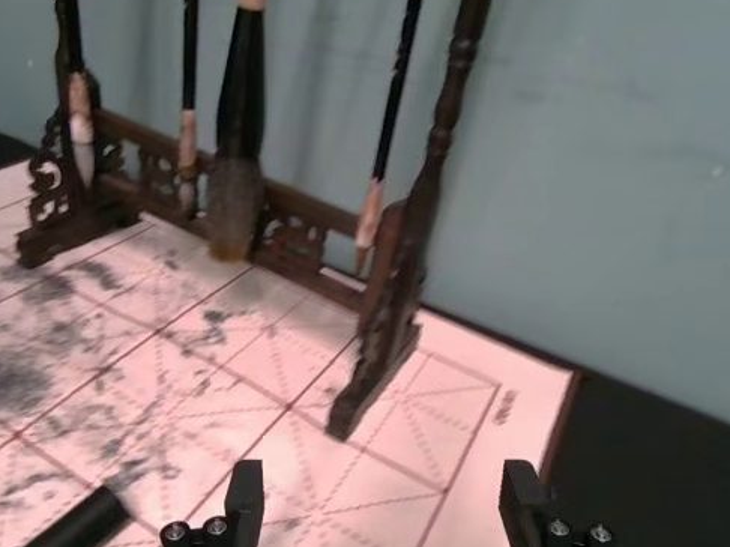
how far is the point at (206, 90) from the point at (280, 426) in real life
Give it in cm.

28.1

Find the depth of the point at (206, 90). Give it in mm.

469

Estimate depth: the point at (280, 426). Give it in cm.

32.7

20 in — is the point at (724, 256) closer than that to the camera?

yes

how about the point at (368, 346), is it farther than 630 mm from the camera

no

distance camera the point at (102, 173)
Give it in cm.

40.7

